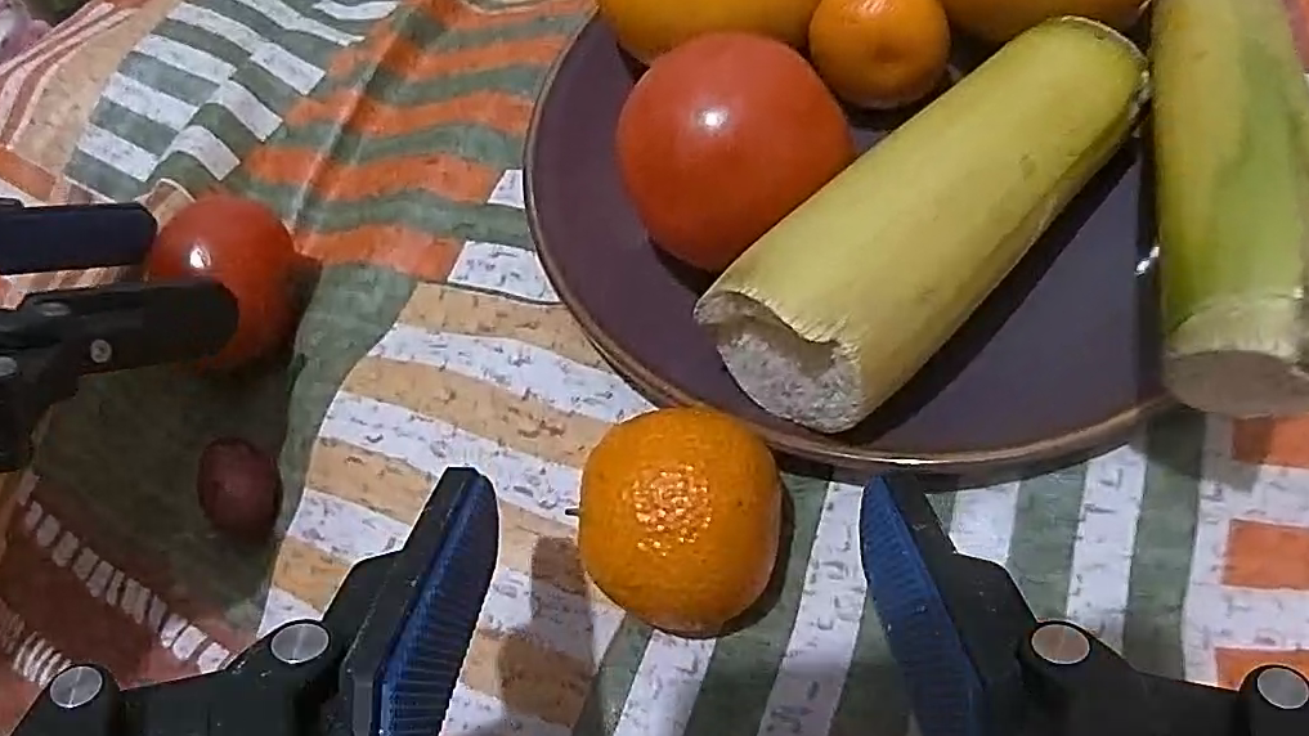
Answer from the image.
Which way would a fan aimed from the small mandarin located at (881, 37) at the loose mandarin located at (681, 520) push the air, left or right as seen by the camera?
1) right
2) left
2
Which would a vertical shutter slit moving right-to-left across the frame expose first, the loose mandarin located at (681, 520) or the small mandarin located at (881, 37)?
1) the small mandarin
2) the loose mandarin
1
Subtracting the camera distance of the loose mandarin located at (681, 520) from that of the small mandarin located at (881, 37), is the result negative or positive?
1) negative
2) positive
2
